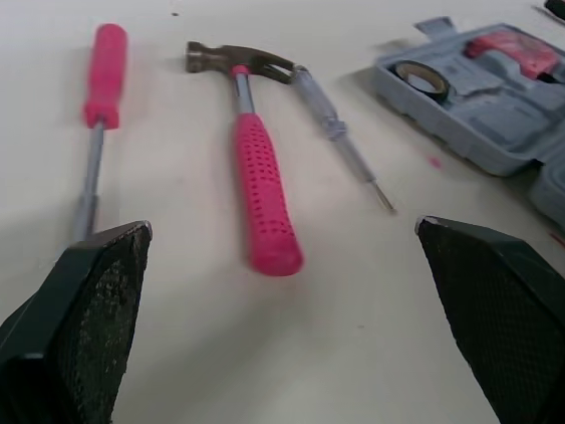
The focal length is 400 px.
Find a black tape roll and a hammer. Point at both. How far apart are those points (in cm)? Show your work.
Black tape roll: at (404, 69), depth ≈ 27.6 cm
Hammer: at (275, 255), depth ≈ 16.1 cm
Offset in the image plane ≈ 15.0 cm
Depth offset = 27.6 − 16.1 = 11.5 cm
Total distance = √(offset in the image plane² + depth offset²) = √(15.0² + 11.5²) = 18.9 cm
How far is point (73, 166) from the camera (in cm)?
18.2
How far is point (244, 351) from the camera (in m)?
0.138
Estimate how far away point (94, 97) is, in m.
0.204
